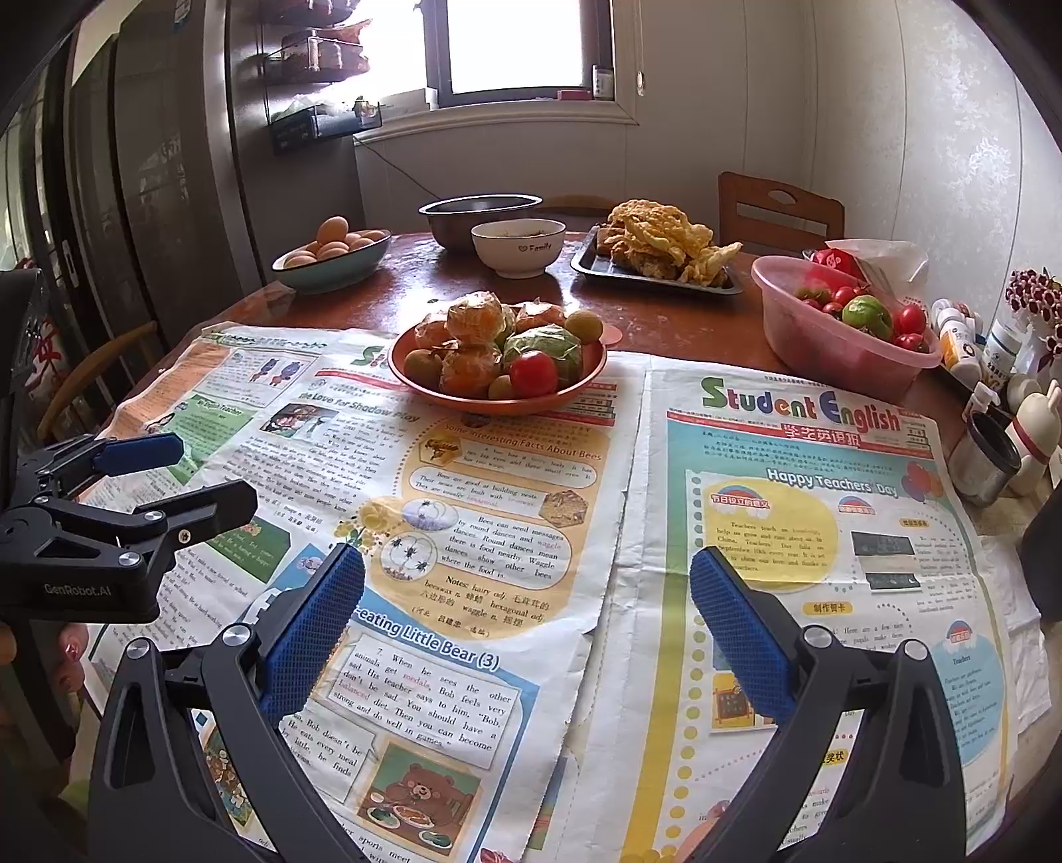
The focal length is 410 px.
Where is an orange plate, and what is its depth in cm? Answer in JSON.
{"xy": [595, 354], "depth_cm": 27.3}
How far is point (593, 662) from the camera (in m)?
0.143
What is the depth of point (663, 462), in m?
0.225
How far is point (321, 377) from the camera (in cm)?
30.5
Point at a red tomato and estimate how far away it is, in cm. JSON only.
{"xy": [532, 372], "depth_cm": 23.1}
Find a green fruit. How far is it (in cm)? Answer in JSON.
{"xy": [864, 313], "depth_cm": 22.7}
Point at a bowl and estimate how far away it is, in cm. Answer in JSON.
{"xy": [518, 247], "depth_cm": 41.3}
